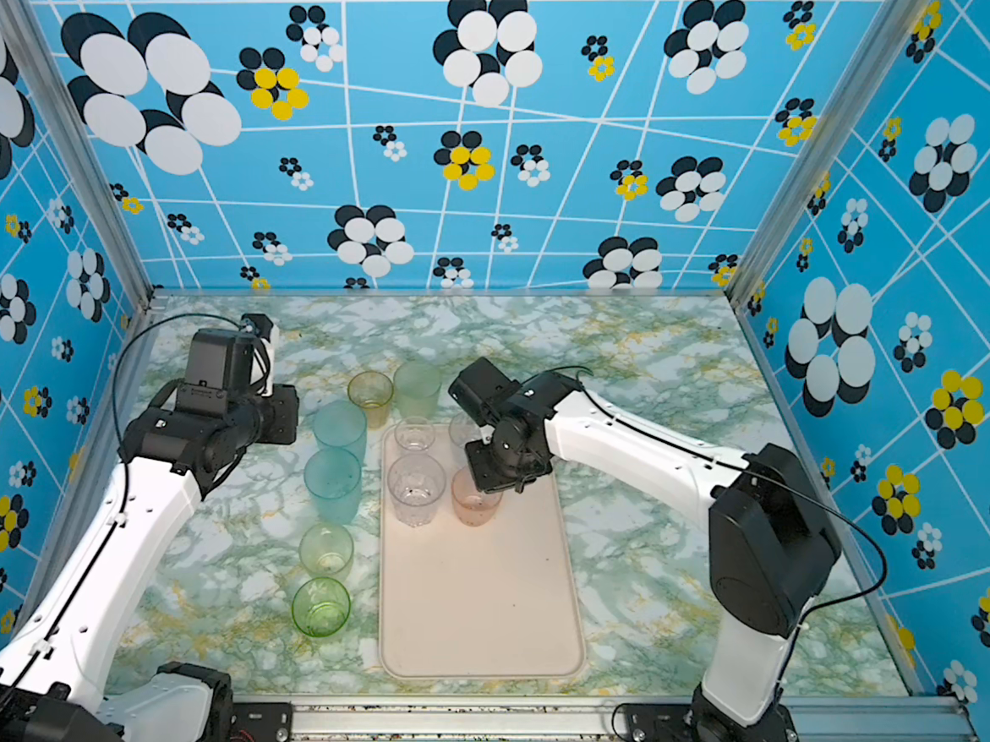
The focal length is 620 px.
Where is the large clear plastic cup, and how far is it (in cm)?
(415, 486), 95.0 cm
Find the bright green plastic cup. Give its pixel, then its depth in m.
(320, 607), 0.853 m
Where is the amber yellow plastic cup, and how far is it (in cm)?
(372, 390), 103.4 cm
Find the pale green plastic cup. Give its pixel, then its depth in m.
(325, 549), 0.897 m
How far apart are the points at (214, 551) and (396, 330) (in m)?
0.500
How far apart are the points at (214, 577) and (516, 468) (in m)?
0.459
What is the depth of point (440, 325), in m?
1.186
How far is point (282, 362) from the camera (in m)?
1.131
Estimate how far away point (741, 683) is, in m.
0.602
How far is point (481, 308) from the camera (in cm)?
121.5
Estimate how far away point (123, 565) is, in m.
0.453
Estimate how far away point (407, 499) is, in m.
0.945
